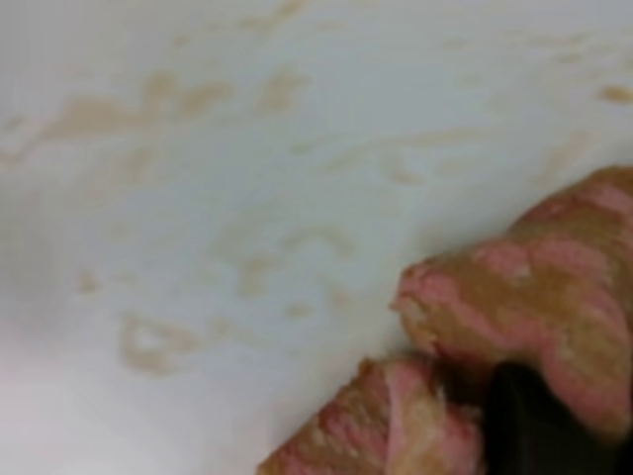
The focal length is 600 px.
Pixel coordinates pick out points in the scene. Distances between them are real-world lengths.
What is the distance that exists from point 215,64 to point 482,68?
0.055 m

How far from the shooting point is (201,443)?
0.449 feet

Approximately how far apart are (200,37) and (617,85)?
8.5cm

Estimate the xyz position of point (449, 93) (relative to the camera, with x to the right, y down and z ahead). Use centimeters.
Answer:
(2.9, -3.3, 12.4)

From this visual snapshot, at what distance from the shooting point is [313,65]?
12.7cm

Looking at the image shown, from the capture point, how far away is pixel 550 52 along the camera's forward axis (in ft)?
0.396

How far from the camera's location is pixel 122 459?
0.139 metres

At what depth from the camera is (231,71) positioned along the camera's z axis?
12.9 cm

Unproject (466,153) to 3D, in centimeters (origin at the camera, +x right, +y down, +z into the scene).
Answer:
(3.5, -2.2, 13.2)

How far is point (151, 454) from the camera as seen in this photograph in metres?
0.138

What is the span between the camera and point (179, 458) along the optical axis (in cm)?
13.8

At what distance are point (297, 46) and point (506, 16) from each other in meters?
0.042

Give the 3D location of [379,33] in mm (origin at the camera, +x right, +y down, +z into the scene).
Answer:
(15, -46, 125)

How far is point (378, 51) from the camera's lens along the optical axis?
0.410ft

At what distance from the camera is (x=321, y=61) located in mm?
126
